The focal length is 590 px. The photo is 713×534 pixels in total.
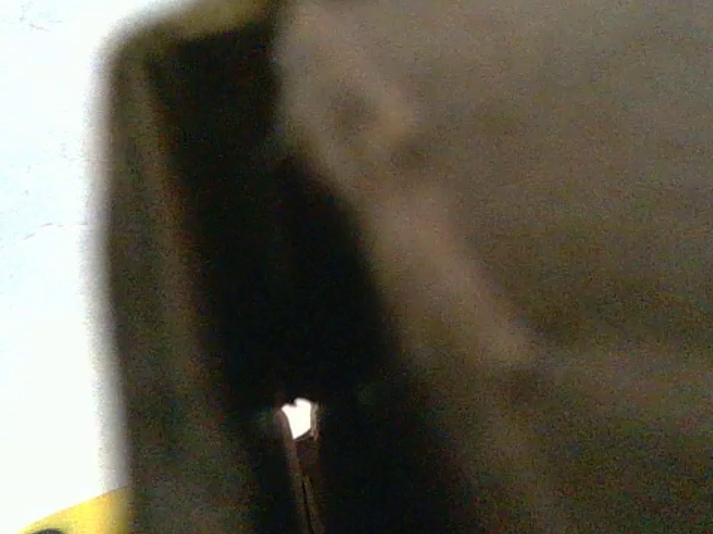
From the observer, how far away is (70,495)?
13.1 centimetres

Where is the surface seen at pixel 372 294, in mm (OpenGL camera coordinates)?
(4, -7, -148)

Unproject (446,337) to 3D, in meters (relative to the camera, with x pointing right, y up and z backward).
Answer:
(0.022, -0.017, -0.146)

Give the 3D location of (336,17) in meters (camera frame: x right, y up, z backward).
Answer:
(-0.006, 0.077, -0.177)

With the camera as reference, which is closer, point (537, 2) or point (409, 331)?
point (409, 331)

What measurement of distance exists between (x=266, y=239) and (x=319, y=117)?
0.040 metres

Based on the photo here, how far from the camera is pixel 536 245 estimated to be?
0.159 m

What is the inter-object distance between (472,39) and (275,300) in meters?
0.102

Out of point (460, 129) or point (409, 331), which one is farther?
point (460, 129)

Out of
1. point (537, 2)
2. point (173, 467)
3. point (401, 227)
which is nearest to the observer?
point (173, 467)

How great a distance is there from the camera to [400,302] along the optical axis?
0.485 feet

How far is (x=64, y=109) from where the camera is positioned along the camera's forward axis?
0.158 metres

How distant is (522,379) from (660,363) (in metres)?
0.038

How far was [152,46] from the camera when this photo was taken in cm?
16.7

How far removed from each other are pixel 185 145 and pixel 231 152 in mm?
13

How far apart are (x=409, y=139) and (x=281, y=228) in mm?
45

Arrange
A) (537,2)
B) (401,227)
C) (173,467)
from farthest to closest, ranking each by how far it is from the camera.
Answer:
(537,2), (401,227), (173,467)

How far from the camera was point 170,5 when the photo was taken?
0.172m

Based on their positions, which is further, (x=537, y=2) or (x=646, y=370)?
(x=537, y=2)

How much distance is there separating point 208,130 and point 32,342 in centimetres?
7.0

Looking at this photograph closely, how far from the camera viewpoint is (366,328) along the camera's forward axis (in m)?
0.145

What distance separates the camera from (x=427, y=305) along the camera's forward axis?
148 mm

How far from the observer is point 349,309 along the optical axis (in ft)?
0.480
